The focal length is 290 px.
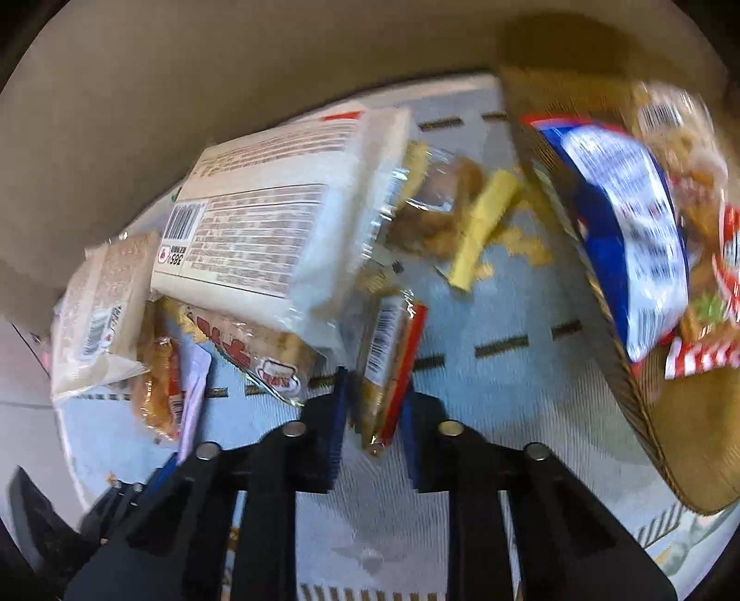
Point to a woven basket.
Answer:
(685, 439)

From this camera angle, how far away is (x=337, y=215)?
2.98 inches

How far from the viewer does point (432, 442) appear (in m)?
0.07

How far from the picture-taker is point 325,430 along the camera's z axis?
7.9 centimetres

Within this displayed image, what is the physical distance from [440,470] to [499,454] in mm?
18

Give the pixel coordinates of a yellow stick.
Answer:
[481, 231]

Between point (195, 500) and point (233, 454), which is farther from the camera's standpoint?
point (233, 454)

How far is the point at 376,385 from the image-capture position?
0.307 feet

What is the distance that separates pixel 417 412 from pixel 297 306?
0.05 metres

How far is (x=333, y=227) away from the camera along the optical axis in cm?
7.5

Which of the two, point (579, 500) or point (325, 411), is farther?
point (325, 411)

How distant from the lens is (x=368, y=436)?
94 mm

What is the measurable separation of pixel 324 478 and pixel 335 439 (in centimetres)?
1.5

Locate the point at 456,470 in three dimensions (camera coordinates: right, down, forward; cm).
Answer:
(2.1, 4.1, 6.2)

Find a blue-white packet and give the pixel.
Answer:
(634, 250)

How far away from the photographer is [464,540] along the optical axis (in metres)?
0.04

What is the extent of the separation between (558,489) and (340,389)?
79 mm

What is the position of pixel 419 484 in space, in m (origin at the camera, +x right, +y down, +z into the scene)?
(0.012, 0.046, 0.064)

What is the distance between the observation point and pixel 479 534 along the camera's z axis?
41 millimetres

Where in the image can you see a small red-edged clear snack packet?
(389, 361)

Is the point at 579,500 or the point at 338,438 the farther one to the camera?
the point at 338,438
